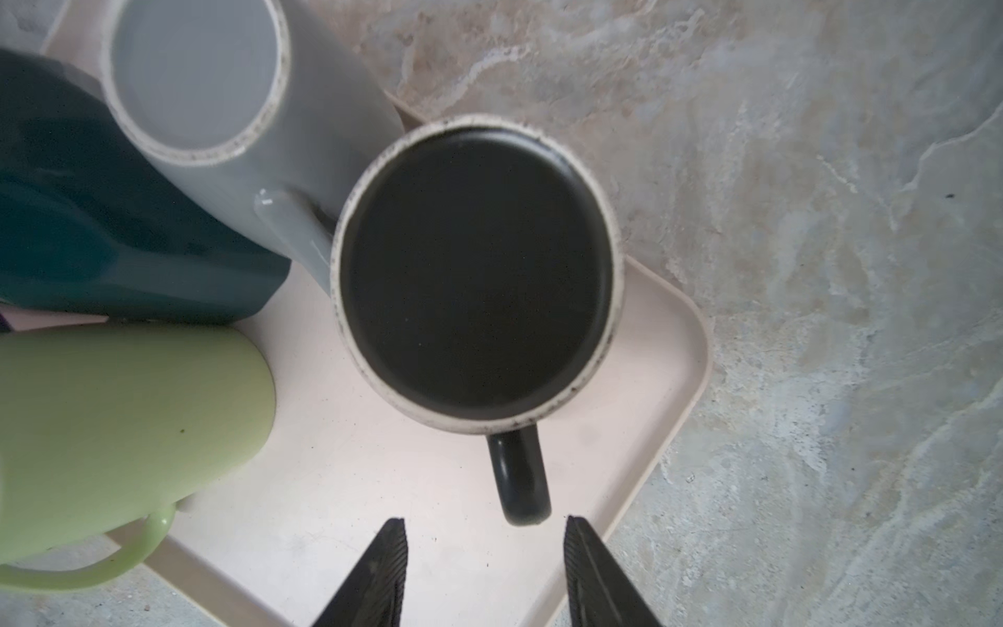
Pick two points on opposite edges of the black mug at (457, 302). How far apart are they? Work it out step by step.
Physical span: about 7.7 cm
Edge pixels: (332, 258), (604, 355)
Span in pixels = sqrt((604 - 332)^2 + (355 - 258)^2) = 289 px
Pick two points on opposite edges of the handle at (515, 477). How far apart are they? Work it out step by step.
Physical span: about 1.6 cm
Edge pixels: (496, 482), (545, 472)
Span in pixels = sqrt((545 - 496)^2 + (482 - 472)^2) = 50 px
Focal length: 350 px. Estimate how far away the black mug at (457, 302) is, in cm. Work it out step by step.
Distance from the camera = focal length * physical span / span in pixels = 350 * 7.7 / 289 = 9.3 cm
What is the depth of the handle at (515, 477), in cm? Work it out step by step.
Distance from the camera = focal length * physical span / span in pixels = 350 * 1.6 / 50 = 11.2 cm
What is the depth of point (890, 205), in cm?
18.1
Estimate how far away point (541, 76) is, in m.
0.189
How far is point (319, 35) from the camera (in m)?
0.099
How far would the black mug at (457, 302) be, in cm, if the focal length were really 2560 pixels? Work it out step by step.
Distance from the camera = focal length * physical span / span in pixels = 2560 * 7.7 / 289 = 68.2 cm
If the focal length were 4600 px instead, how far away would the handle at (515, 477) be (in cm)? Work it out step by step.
Distance from the camera = focal length * physical span / span in pixels = 4600 * 1.6 / 50 = 147.2 cm
